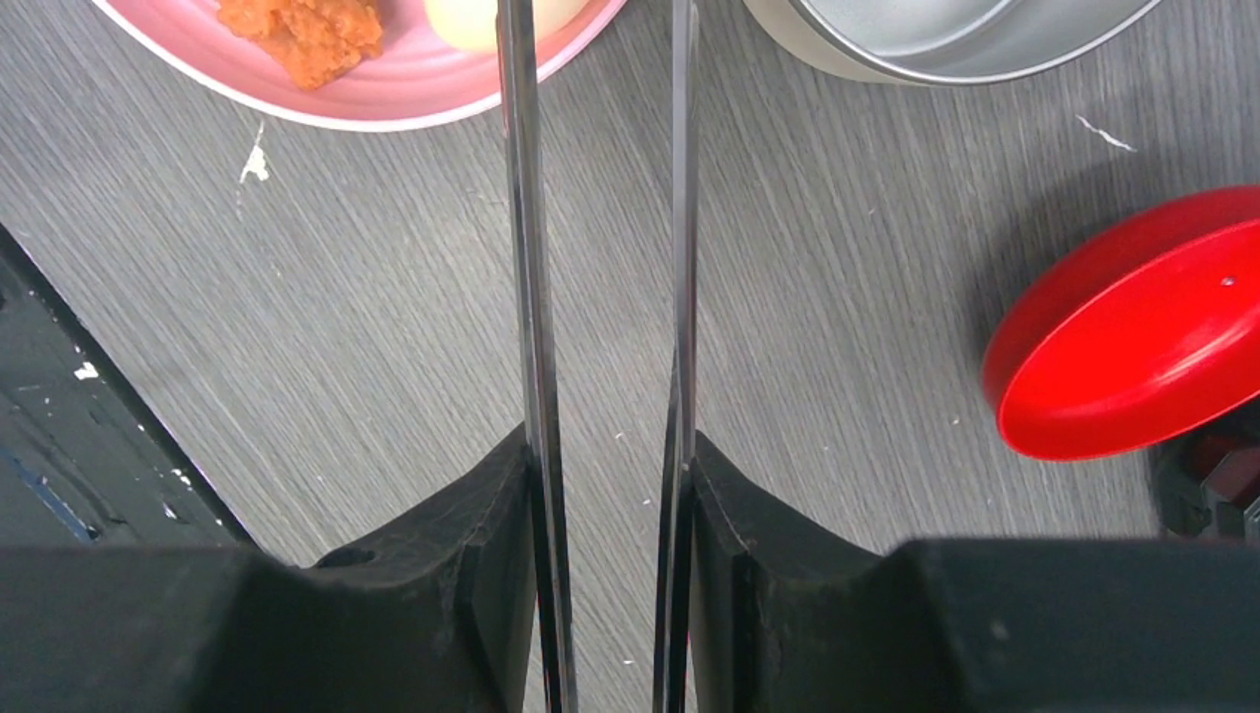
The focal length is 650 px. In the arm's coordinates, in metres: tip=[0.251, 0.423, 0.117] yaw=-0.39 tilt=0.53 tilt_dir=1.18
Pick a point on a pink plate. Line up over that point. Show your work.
Pink plate: at (422, 88)
Spot straight below the gripper: (613, 320)
Offset right in the picture: about -0.058 m
Offset up in the picture: about 0.081 m
Picture right, in the arm's axes = (cos(yaw), sin(yaw)) = (cos(-0.39), sin(-0.39)) = (0.925, -0.380)
Picture up, in the arm's axes = (-sin(yaw), cos(yaw)) = (0.380, 0.925)
Move = offset right * picture right + offset up * picture up = -0.058 * (0.925, -0.380) + 0.081 * (0.380, 0.925) = (-0.023, 0.097) m
Target = tip + move = (0.251, 0.423) + (-0.023, 0.097) = (0.228, 0.520) m
Length of the move = sqrt((-0.023)^2 + 0.097^2) = 0.100 m
Lined up already (within 0.02 m)? 0.100 >= 0.02, so no
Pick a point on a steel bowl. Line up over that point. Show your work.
Steel bowl: at (956, 43)
Spot straight below the gripper: (613, 320)
Offset right in the picture: about 0.106 m
Offset up in the picture: about 0.094 m
Picture right, in the arm's axes = (cos(yaw), sin(yaw)) = (cos(-0.39), sin(-0.39)) = (0.925, -0.380)
Picture up, in the arm's axes = (-sin(yaw), cos(yaw)) = (0.380, 0.925)
Move = offset right * picture right + offset up * picture up = 0.106 * (0.925, -0.380) + 0.094 * (0.380, 0.925) = (0.134, 0.047) m
Target = tip + move = (0.251, 0.423) + (0.134, 0.047) = (0.385, 0.470) m
Length of the move = sqrt(0.134^2 + 0.047^2) = 0.142 m
Lined up already (within 0.02 m)? 0.142 >= 0.02, so no
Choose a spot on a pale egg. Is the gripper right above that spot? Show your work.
Pale egg: at (456, 30)
Spot straight below the gripper: (613, 320)
Offset right in the picture: about -0.042 m
Offset up in the picture: about 0.095 m
Picture right, in the arm's axes = (cos(yaw), sin(yaw)) = (cos(-0.39), sin(-0.39)) = (0.925, -0.380)
Picture up, in the arm's axes = (-sin(yaw), cos(yaw)) = (0.380, 0.925)
Move = offset right * picture right + offset up * picture up = -0.042 * (0.925, -0.380) + 0.095 * (0.380, 0.925) = (-0.003, 0.104) m
Target = tip + move = (0.251, 0.423) + (-0.003, 0.104) = (0.248, 0.527) m
Length of the move = sqrt((-0.003)^2 + 0.104^2) = 0.104 m
Lined up (within 0.02 m)? 0.104 >= 0.02, so no
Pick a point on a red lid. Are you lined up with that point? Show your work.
Red lid: at (1122, 357)
Spot straight below the gripper: (613, 320)
Offset right in the picture: about 0.194 m
Offset up in the picture: about -0.012 m
Picture right, in the arm's axes = (cos(yaw), sin(yaw)) = (cos(-0.39), sin(-0.39)) = (0.925, -0.380)
Picture up, in the arm's axes = (-sin(yaw), cos(yaw)) = (0.380, 0.925)
Move = offset right * picture right + offset up * picture up = 0.194 * (0.925, -0.380) + (-0.012) * (0.380, 0.925) = (0.175, -0.085) m
Target = tip + move = (0.251, 0.423) + (0.175, -0.085) = (0.426, 0.338) m
Length of the move = sqrt(0.175^2 + (-0.085)^2) = 0.195 m
Lined up (within 0.02 m)? 0.195 >= 0.02, so no
